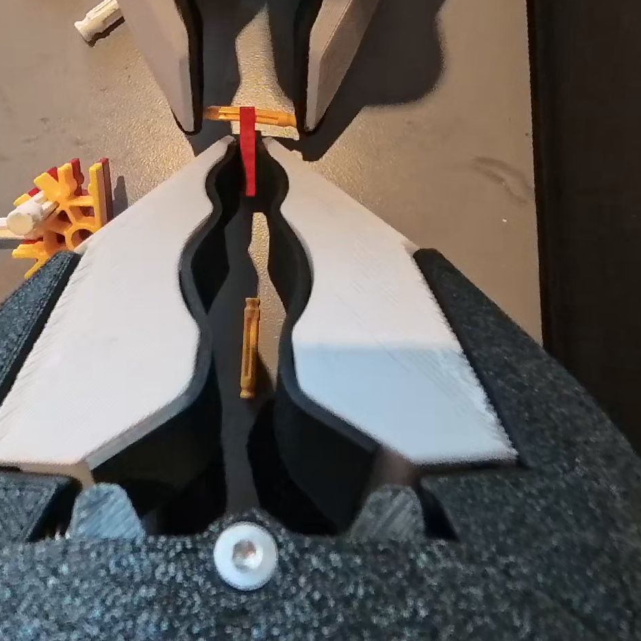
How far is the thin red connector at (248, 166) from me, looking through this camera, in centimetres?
Roughly 12.7 centimetres
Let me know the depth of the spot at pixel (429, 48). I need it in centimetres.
Roughly 14.8 centimetres
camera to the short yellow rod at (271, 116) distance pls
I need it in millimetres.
Roughly 135 millimetres
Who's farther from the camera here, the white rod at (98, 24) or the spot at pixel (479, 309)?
The white rod at (98, 24)
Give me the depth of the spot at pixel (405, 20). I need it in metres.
Roughly 0.147 metres
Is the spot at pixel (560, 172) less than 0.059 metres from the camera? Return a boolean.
False
